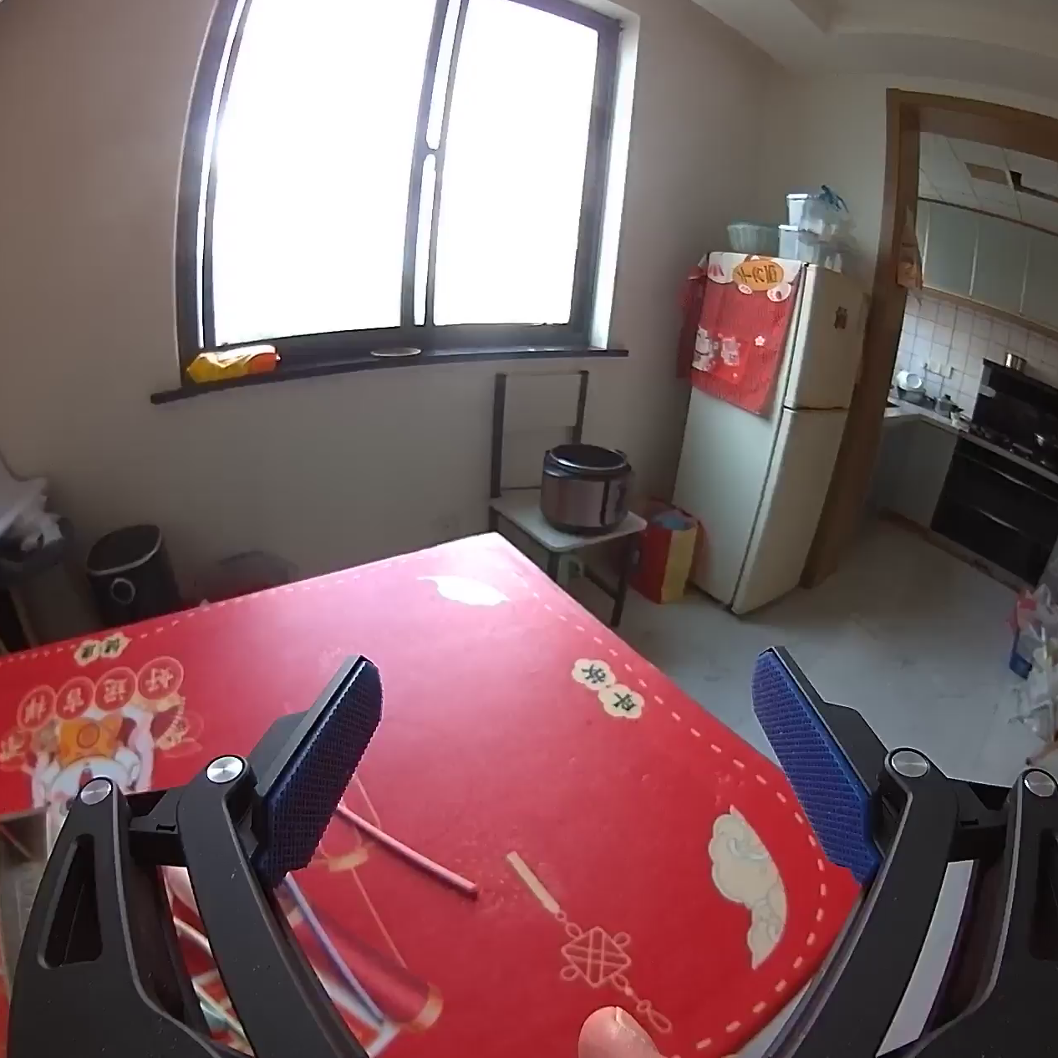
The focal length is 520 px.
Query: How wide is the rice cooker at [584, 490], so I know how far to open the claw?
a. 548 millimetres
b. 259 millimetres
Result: b
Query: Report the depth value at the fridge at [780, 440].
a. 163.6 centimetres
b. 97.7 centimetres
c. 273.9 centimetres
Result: a
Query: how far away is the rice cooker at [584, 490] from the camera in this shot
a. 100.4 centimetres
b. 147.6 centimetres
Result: b
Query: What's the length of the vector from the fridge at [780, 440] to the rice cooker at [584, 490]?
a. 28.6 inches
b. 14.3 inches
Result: a
